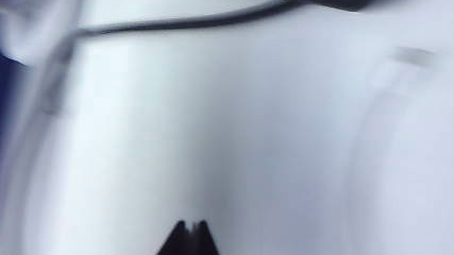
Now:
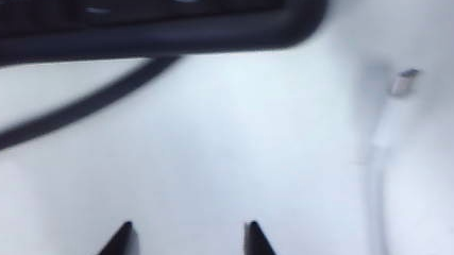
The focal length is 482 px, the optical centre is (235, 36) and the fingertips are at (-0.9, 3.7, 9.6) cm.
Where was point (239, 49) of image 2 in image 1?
[322, 2]
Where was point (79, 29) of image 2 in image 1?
out of view
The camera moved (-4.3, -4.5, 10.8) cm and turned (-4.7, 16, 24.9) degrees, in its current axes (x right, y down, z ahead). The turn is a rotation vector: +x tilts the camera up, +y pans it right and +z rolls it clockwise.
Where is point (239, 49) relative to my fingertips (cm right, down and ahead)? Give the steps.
Same point in image 1: (322, 2)
Lens distortion: small
Without the rotation = (322, 2) rotated by (4.7, -16, -24.9) degrees = (160, -41)
Shift in y = -41 - 49 = -90 px
Pixels from centre = -41 - 36 = -77 px
Depth = (focal length × move down - pixels from centre × move ahead) / shift = (482 × (-4.5) - (-77) × 10.8) / (-90) = (-2169 - (-831.6)) / (-90) = -1337.4 / (-90) = 14.9 cm
Right of the camera = (x - centre x) × depth / focal length = (239 - 235) × 14.9 / 482 = 0.1 cm
Down from the camera = (y - centre y) × depth / focal length = (49 - 36) × 14.9 / 482 = 0.4 cm
Offset = (right, down, depth) - fingertips = (0.1, 0.4, 14.9) - (-0.9, 3.7, 9.6) = (1.0, -3.3, 5.3) cm
If I closed now, would that point be between the fingertips? no
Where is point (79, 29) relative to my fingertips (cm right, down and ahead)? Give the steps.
Same point in image 1: out of view, so can't triangulate
Depth ≈ 17.9 cm
Right of the camera = (x - centre x) × depth / focal length = (79 - 235) × 17.9 / 482 = -5.8 cm
Down from the camera = (y - centre y) × depth / focal length = (29 - 36) × 17.9 / 482 = -0.3 cm
Offset = (right, down, depth) - fingertips = (-5.8, -0.3, 17.9) - (-0.9, 3.7, 9.6) = (-4.9, -4.0, 8.3) cm
If I closed now, would that point be between the fingertips? no
